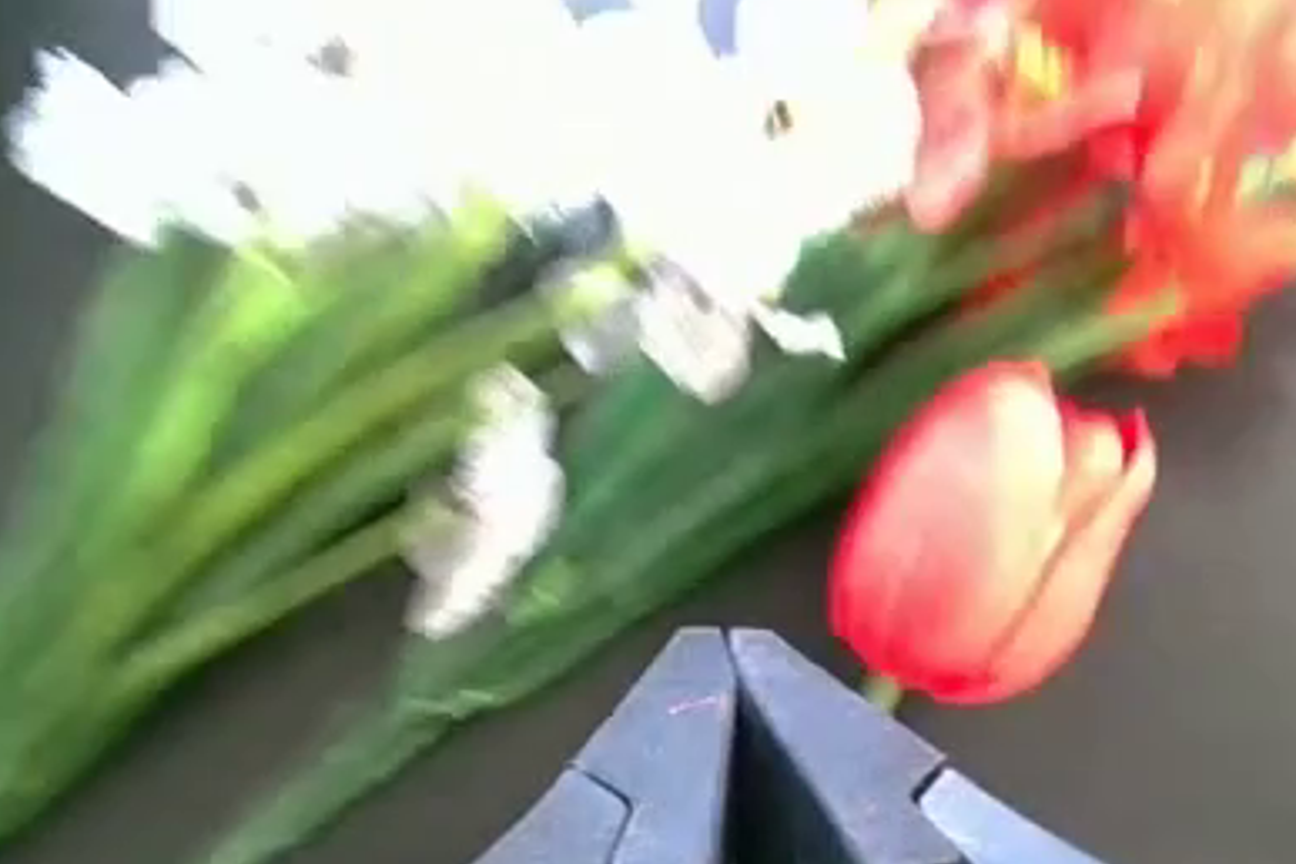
Prompt: Measure how far the white bloom located at x=497, y=517 and the red flower located at x=1002, y=500 are from each other.
Response: 67 millimeters

Prompt: I'm about to grab the red flower located at x=1002, y=500. How wide is it?
Response: 33 millimeters

Prompt: Depth of the white bloom located at x=497, y=517 from the viewer?
Response: 151 millimeters

